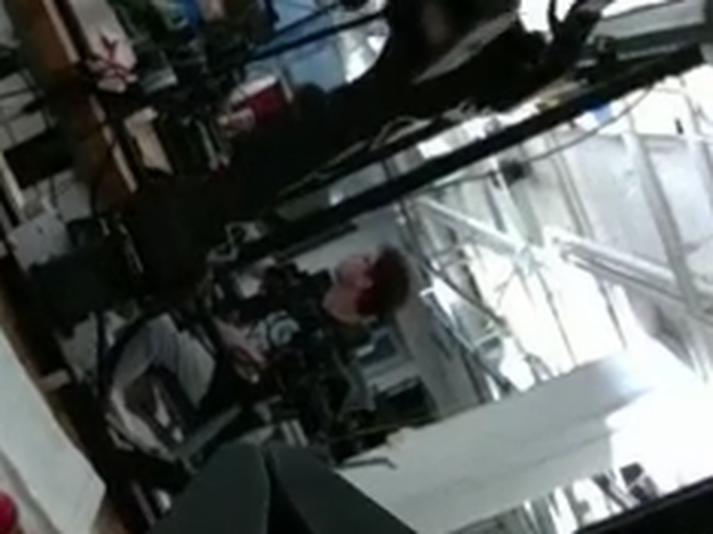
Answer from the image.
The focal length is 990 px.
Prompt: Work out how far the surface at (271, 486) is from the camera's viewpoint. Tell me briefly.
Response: The estimated depth of the surface at (271, 486) from the camera is 9.1 cm.

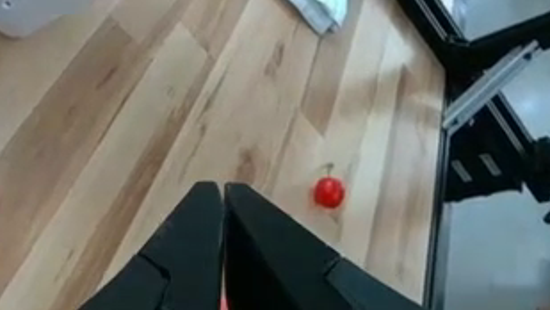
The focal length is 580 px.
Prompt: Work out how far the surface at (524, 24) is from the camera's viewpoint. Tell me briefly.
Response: The estimated depth of the surface at (524, 24) from the camera is 74.9 cm.

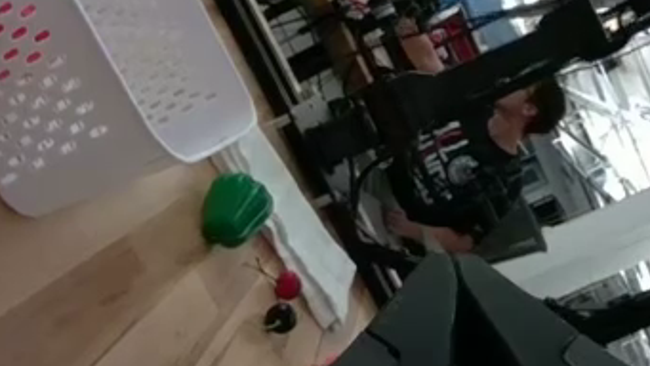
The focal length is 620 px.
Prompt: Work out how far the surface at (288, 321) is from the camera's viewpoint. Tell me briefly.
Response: The estimated depth of the surface at (288, 321) from the camera is 49.4 cm.

